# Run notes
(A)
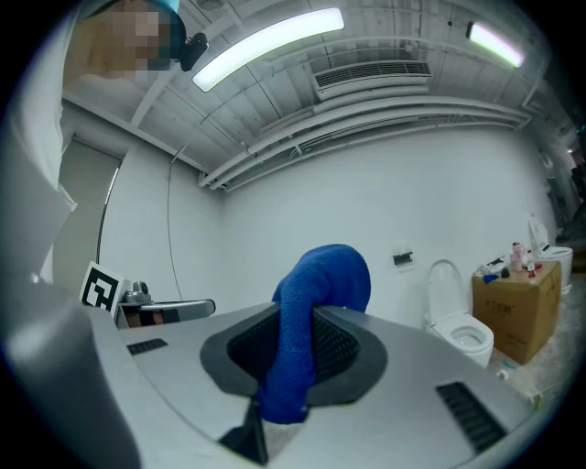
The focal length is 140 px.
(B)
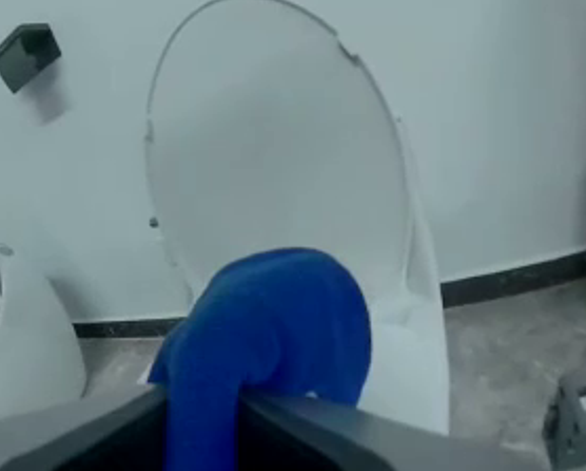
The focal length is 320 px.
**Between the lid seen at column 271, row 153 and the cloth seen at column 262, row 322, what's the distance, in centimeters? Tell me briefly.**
roughly 32 cm

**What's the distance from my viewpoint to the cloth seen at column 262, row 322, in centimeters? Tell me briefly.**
It's 11 cm away.

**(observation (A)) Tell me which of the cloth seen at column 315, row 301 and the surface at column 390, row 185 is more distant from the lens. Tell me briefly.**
Farther: the surface at column 390, row 185

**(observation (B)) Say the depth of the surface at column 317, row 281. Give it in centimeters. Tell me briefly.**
Depth: 13 cm.

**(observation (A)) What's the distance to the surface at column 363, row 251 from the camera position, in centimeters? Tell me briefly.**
Looks like 127 cm.

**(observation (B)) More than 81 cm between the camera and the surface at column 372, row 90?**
no

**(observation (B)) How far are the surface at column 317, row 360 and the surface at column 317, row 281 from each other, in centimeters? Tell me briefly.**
Best guess: 3 cm.

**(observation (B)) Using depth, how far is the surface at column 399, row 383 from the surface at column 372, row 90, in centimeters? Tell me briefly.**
That's roughly 30 cm.

